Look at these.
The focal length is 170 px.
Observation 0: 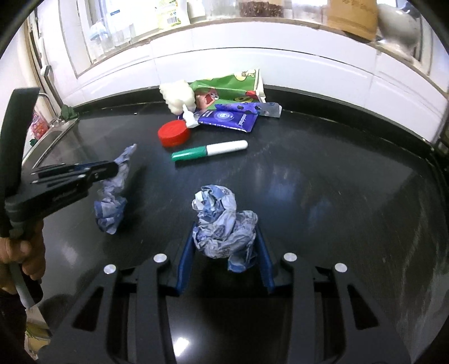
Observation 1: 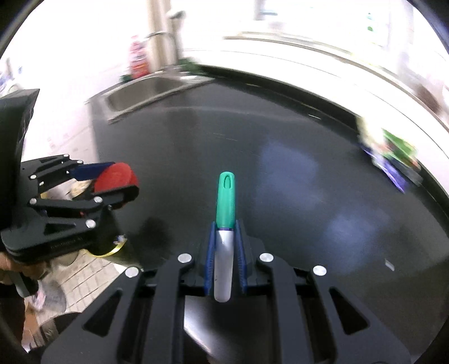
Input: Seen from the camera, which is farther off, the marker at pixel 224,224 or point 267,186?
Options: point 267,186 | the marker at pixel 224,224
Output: point 267,186
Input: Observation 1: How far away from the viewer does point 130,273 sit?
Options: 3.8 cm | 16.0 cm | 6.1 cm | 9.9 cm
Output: 6.1 cm
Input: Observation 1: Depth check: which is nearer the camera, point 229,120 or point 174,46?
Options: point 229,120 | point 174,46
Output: point 229,120
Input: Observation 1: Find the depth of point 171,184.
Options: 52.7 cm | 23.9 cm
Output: 23.9 cm
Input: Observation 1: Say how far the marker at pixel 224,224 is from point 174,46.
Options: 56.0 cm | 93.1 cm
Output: 93.1 cm
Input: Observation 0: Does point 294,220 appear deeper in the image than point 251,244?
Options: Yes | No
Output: Yes
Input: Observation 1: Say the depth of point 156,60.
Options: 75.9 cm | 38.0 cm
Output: 75.9 cm
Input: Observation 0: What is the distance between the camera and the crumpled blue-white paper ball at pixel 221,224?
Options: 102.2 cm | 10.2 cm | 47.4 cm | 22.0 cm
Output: 10.2 cm
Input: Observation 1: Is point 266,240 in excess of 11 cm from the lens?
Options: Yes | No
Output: Yes
